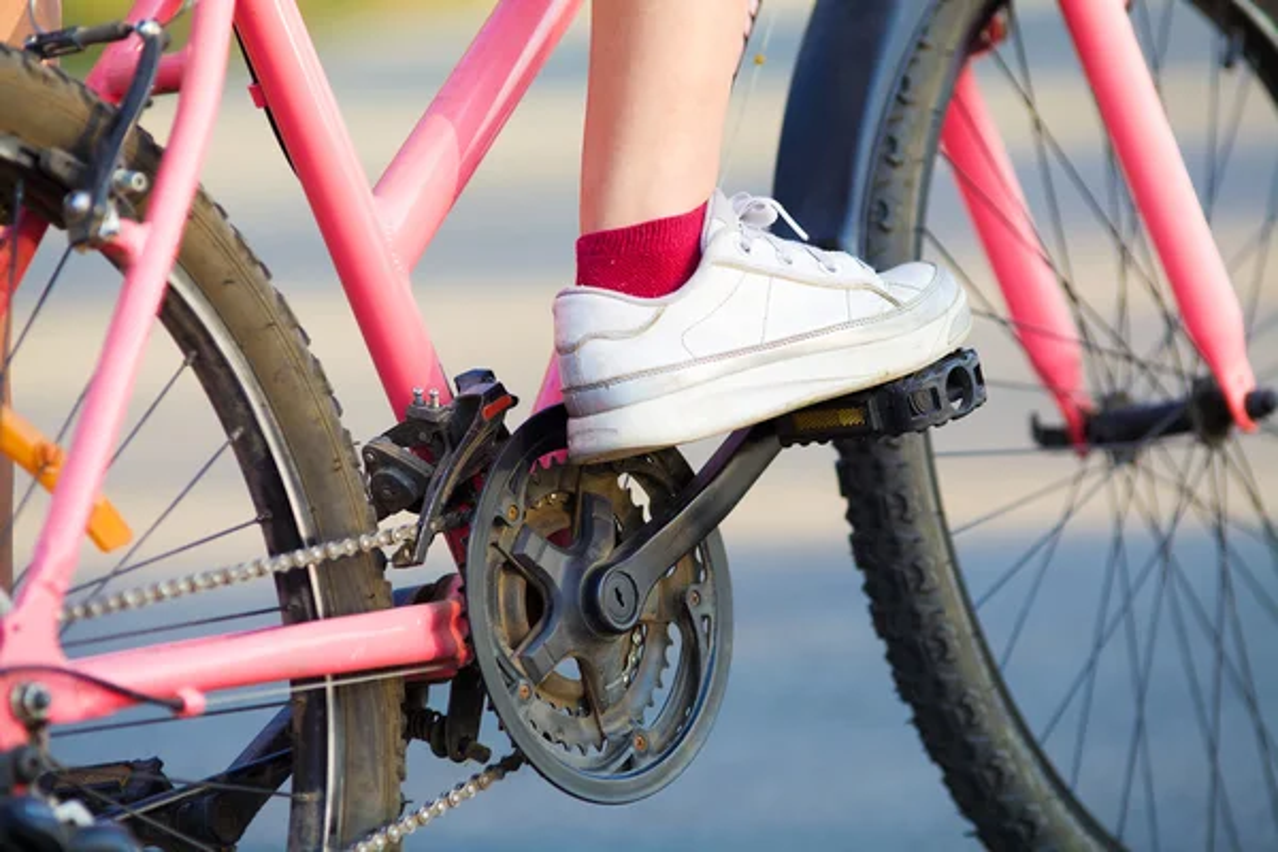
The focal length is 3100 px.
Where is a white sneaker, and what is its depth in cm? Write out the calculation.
Location: (742, 337)
Opposite edges: (563, 380), (955, 286)
Apparent size = sqrt((955 - 563)**2 + (380 - 286)**2) = 403 px
True size ~ 23.1 cm
Distance = focal length * true size / apparent size = 3100 * 23.1 / 403 = 177.7 cm
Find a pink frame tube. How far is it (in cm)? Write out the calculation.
Location: (269, 659)
Opposite edges: (18, 676), (461, 629)
Apparent size = sqrt((461 - 18)**2 + (676 - 629)**2) = 445 px
True size ~ 24.0 cm
Distance = focal length * true size / apparent size = 3100 * 24.0 / 445 = 167.2 cm
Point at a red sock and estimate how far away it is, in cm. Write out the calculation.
Location: (642, 256)
Opposite edges: (578, 271), (699, 241)
Apparent size = sqrt((699 - 578)**2 + (271 - 241)**2) = 125 px
True size ~ 7.1 cm
Distance = focal length * true size / apparent size = 3100 * 7.1 / 125 = 176.1 cm
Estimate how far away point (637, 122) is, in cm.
174.7
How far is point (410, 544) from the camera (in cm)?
174.3
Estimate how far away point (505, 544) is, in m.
1.757
